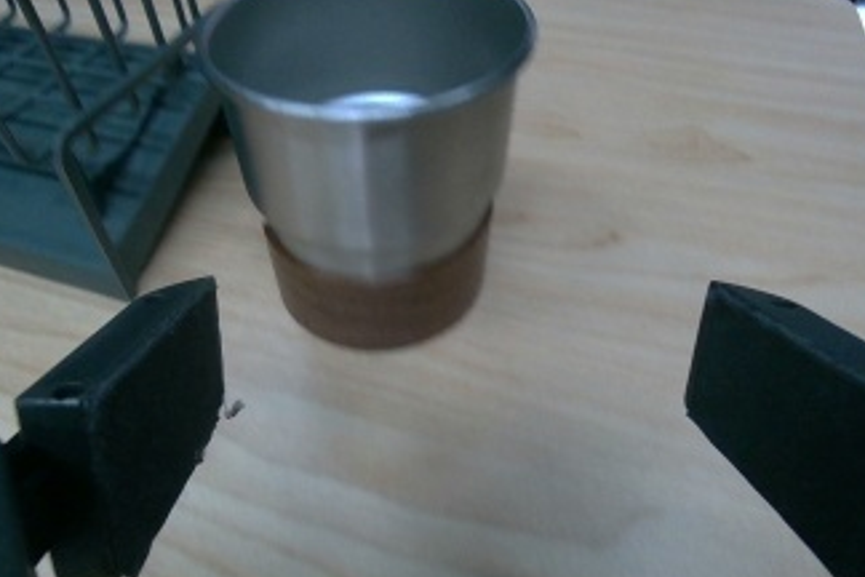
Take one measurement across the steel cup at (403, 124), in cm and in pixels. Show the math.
Actual span ≈ 6.1 cm
Edge pixels: (230, 124), (508, 124)
Apparent span = 508 − 230 = 278 px
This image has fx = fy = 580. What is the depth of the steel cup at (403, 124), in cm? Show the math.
Distance from the camera = focal length × actual span ÷ apparent span = 580 × 6.1 ÷ 278 = 12.7 cm
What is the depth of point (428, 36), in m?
0.165
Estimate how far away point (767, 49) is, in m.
0.289
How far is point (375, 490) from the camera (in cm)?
14.6
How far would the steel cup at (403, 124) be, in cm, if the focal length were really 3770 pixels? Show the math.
Distance from the camera = focal length × actual span ÷ apparent span = 3770 × 6.1 ÷ 278 = 82.7 cm
